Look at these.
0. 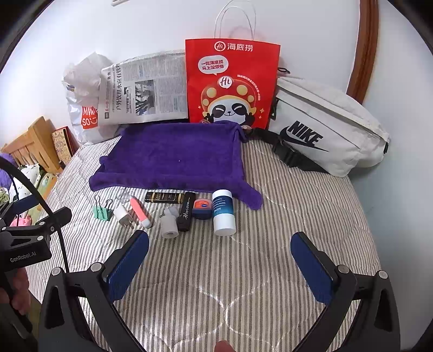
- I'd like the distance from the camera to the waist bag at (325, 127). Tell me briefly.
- The depth is 32.0 cm.
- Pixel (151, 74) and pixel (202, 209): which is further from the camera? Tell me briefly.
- That's pixel (151, 74).
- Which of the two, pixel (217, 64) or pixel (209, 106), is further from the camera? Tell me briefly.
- Pixel (209, 106) is the farther one.
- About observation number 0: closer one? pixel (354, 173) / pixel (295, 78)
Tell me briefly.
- Pixel (295, 78) is closer to the camera.
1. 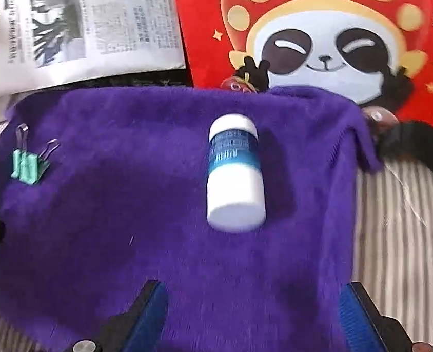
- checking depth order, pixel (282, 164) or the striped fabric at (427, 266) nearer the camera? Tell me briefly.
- That's the striped fabric at (427, 266).
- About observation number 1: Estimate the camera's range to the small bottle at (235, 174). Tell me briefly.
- 19.3 cm or so.
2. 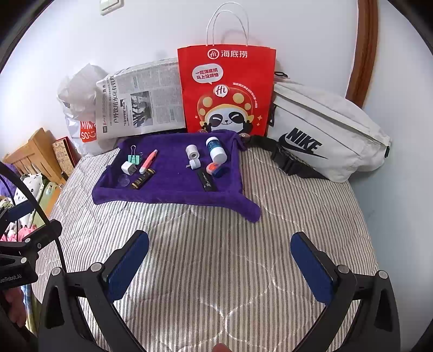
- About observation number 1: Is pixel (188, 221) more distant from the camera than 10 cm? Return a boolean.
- true
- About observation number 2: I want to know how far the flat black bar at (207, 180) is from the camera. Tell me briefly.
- Depth: 35.9 cm.
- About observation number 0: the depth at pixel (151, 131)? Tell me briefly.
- Roughly 44.3 cm from the viewpoint.
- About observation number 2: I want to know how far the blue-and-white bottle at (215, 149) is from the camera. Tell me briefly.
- 39.2 cm from the camera.
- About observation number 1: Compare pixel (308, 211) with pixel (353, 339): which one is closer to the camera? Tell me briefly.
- Pixel (353, 339) is closer.
